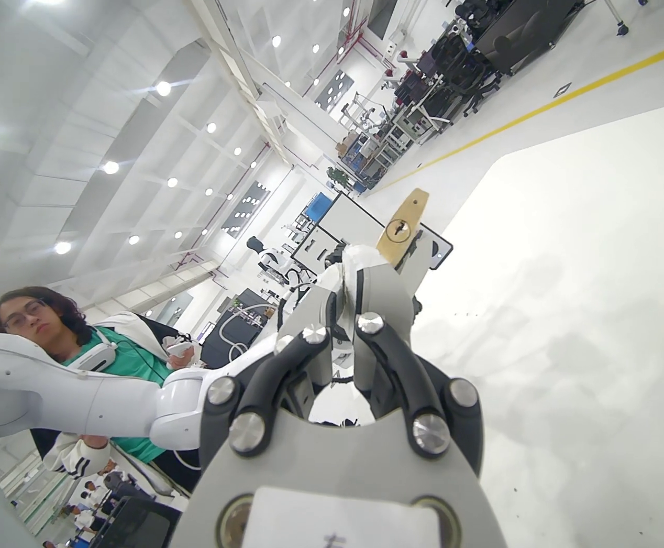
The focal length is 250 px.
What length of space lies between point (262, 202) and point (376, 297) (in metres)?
7.65

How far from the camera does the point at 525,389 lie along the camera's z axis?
0.794 ft

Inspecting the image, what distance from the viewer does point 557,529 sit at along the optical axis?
160mm

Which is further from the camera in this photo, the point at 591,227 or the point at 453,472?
the point at 591,227

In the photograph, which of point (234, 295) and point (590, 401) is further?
point (234, 295)

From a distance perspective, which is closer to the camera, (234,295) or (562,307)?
(562,307)

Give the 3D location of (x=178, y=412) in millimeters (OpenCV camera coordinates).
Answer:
(-265, 241, 437)

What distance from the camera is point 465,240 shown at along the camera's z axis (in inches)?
19.14

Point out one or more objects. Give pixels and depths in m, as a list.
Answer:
- brass lock (404, 228): 0.211 m

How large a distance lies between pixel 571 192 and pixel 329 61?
318.57 inches

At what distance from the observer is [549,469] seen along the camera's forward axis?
0.19 metres

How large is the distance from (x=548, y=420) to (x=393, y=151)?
22.996ft

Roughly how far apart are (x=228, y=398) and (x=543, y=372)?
11.42 inches

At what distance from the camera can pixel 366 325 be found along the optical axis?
0.10 metres

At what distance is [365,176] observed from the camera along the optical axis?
22.234 ft

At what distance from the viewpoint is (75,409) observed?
412 millimetres

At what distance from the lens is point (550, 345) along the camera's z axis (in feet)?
0.80

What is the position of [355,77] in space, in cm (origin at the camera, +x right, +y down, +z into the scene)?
(66.7, -512.2, 631.5)
